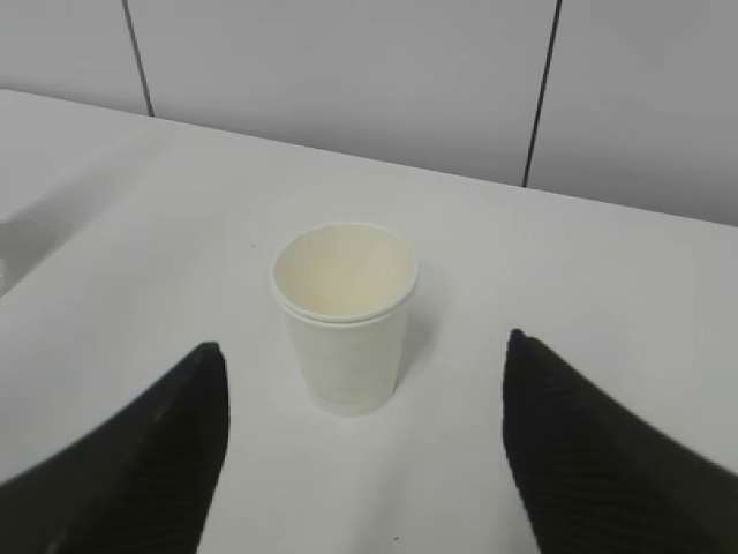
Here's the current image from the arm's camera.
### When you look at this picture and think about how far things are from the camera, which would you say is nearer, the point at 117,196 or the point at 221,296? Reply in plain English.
When the point at 117,196 and the point at 221,296 are compared by distance to the camera, the closer is the point at 221,296.

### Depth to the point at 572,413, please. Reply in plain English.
The camera's distance to the point at 572,413 comes out to 8.9 cm.

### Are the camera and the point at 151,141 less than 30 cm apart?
no

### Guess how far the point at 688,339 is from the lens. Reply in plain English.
In camera coordinates, the point at 688,339 has a depth of 34.7 cm.

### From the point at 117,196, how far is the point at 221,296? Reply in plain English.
distance from the point at 117,196 to the point at 221,296 is roughly 17.5 cm

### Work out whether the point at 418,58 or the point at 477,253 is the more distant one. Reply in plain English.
Looking at the point at 418,58 and the point at 477,253, the one further back is the point at 418,58.

